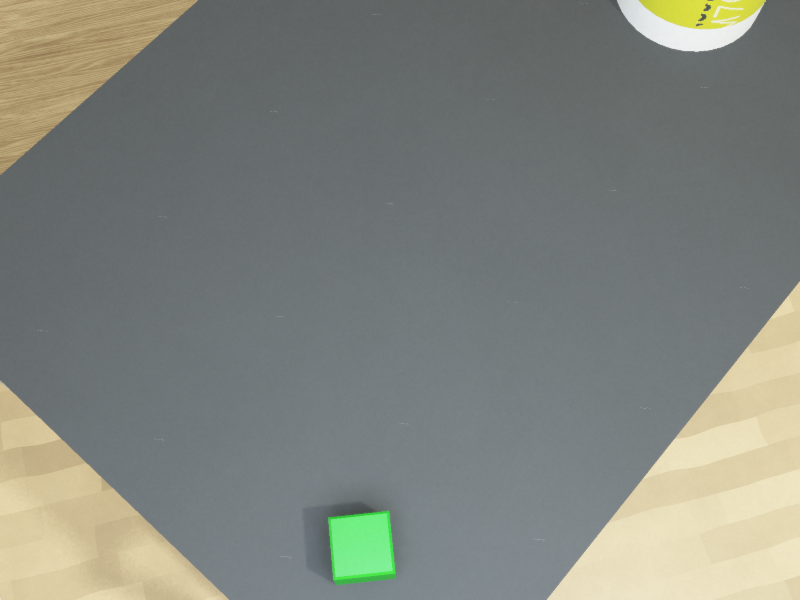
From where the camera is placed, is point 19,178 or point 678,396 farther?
point 19,178

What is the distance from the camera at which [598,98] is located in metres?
0.409

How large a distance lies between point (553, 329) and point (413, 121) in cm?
10.1

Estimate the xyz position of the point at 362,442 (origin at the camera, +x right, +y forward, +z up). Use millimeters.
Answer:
(-13, 360, -50)

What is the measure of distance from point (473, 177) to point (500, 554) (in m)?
0.143

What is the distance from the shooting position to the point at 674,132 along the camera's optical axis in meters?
0.404

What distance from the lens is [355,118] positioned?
0.405 metres

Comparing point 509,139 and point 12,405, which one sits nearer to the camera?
point 509,139

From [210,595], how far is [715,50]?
60.8cm

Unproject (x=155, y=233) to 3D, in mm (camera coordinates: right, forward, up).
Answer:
(-93, 388, 25)

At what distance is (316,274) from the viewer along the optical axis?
0.382m

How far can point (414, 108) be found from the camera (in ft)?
1.335

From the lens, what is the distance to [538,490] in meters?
0.355

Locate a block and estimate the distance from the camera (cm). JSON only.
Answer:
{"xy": [361, 548], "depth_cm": 32.8}

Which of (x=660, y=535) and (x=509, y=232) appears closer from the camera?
(x=509, y=232)

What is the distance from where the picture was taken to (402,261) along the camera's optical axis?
0.384 metres

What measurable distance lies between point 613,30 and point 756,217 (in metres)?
0.097

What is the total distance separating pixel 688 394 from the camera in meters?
0.367
